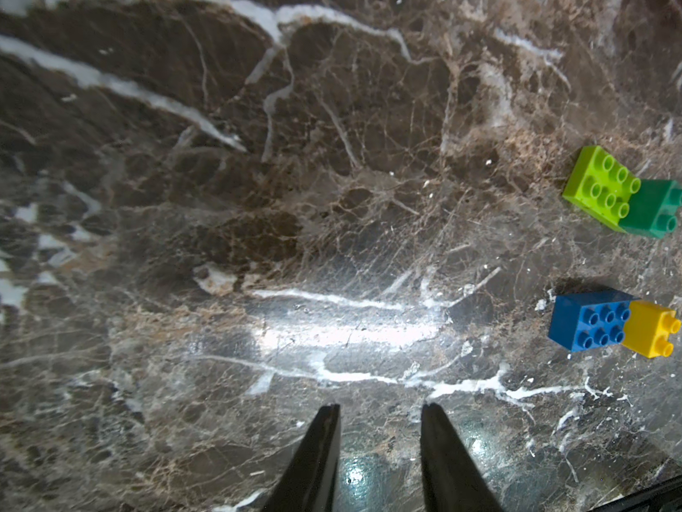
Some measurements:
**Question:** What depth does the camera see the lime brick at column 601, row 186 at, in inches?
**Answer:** About 7.0 in.

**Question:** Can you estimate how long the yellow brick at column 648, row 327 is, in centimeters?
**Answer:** around 3.4 cm

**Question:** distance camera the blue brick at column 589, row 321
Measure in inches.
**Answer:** Roughly 7.4 in.

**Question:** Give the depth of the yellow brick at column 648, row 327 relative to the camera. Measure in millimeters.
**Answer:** 194 mm from the camera.

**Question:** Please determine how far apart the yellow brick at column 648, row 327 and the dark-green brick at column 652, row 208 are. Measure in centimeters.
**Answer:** About 7.6 cm apart.

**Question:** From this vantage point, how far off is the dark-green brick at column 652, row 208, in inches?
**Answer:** The depth is 7.1 in.

